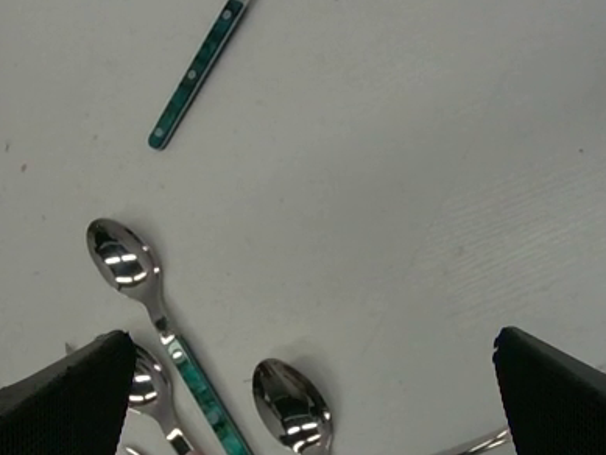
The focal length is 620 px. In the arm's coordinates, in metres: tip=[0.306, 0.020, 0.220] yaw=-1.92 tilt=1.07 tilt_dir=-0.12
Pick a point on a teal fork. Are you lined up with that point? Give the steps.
Teal fork: pixel (228, 28)
Where the gripper would land if it went straight down: (463, 338)
Gap right in the image ≈ -0.146 m
Gap up in the image ≈ 0.205 m
Image right, in the arm's axes = (cos(yaw), sin(yaw)) = (cos(-1.92), sin(-1.92)) = (-0.342, -0.940)
Image up, in the arm's axes = (-sin(yaw), cos(yaw)) = (0.940, -0.342)
Move = gap right * image right + gap up * image up = -0.146 * (-0.342, -0.940) + 0.205 * (0.940, -0.342) = (0.243, 0.067) m
New position = tip + move = (0.306, 0.020) + (0.243, 0.067) = (0.549, 0.087) m
Length of the move = sqrt(0.243^2 + 0.067^2) = 0.252 m
Lined up (within 0.02 m)? 0.252 >= 0.02, so no
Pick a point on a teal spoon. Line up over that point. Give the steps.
Teal spoon: pixel (206, 399)
Where the gripper would land if it went straight down: (463, 338)
Gap right in the image ≈ -0.158 m
Gap up in the image ≈ -0.039 m
Image right, in the arm's axes = (cos(yaw), sin(yaw)) = (cos(-1.92), sin(-1.92)) = (-0.342, -0.940)
Image up, in the arm's axes = (-sin(yaw), cos(yaw)) = (0.940, -0.342)
Move = gap right * image right + gap up * image up = -0.158 * (-0.342, -0.940) + (-0.039) * (0.940, -0.342) = (0.017, 0.162) m
New position = tip + move = (0.306, 0.020) + (0.017, 0.162) = (0.323, 0.182) m
Length of the move = sqrt(0.017^2 + 0.162^2) = 0.163 m
Lined up to begin with (within 0.02 m)? 0.163 >= 0.02, so no
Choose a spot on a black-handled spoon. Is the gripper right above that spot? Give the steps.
Black-handled spoon: pixel (306, 441)
Where the gripper would land if it went straight down: (463, 338)
Gap right in the image ≈ -0.088 m
Gap up in the image ≈ -0.059 m
Image right, in the arm's axes = (cos(yaw), sin(yaw)) = (cos(-1.92), sin(-1.92)) = (-0.342, -0.940)
Image up, in the arm's axes = (-sin(yaw), cos(yaw)) = (0.940, -0.342)
Move = gap right * image right + gap up * image up = -0.088 * (-0.342, -0.940) + (-0.059) * (0.940, -0.342) = (-0.025, 0.103) m
New position = tip + move = (0.306, 0.020) + (-0.025, 0.103) = (0.281, 0.123) m
Length of the move = sqrt((-0.025)^2 + 0.103^2) = 0.106 m
Lined up (within 0.02 m)? 0.106 >= 0.02, so no
